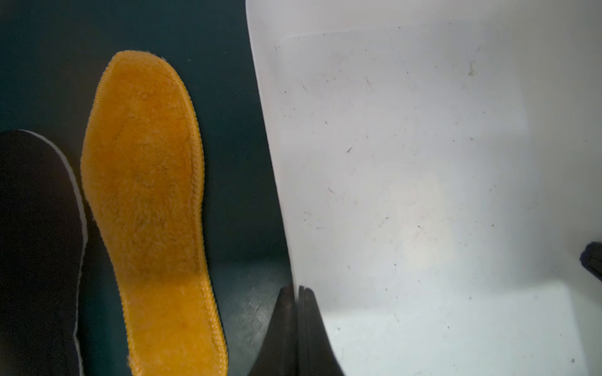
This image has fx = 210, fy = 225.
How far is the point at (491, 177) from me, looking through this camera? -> 148 mm
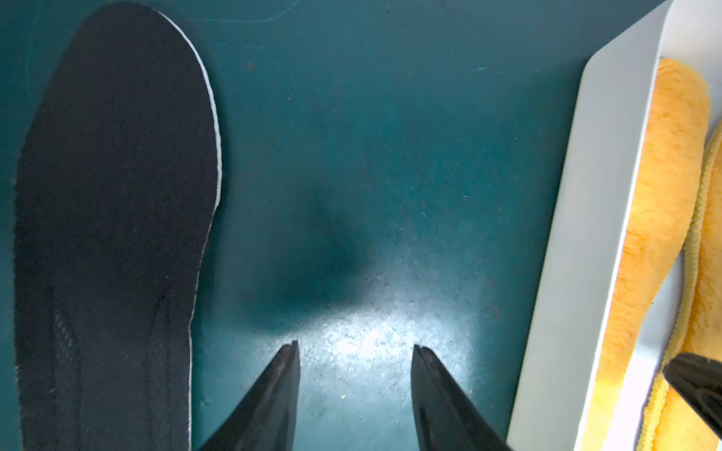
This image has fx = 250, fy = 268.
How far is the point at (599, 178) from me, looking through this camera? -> 117 mm
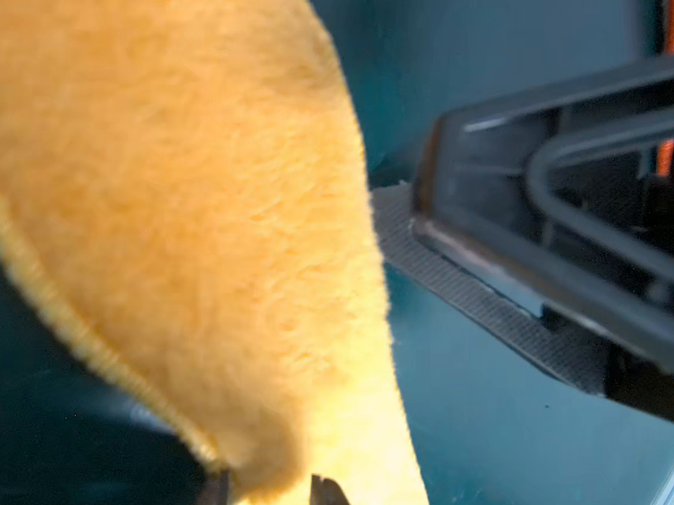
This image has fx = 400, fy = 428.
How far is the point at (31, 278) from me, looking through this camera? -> 59 mm
